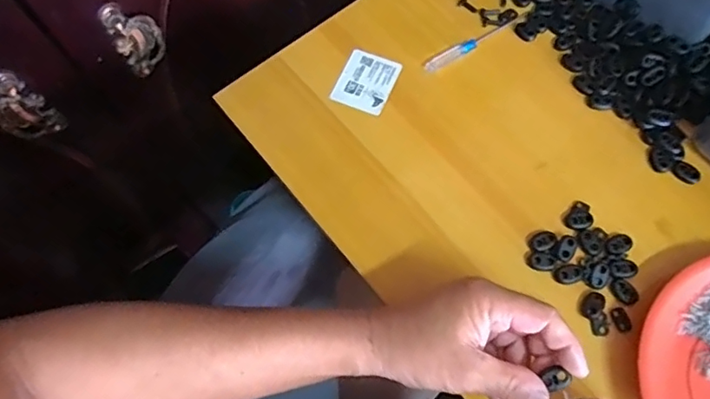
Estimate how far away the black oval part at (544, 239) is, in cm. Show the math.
Edges: (527, 241), (557, 241)
Actual size ≈ 2.3 cm
Apparent size = 557 − 527 = 30 px
Focal length ≈ 550 px
Depth = focal length × actual size / apparent size = 550 × 2.3 / 30 = 42.2 cm
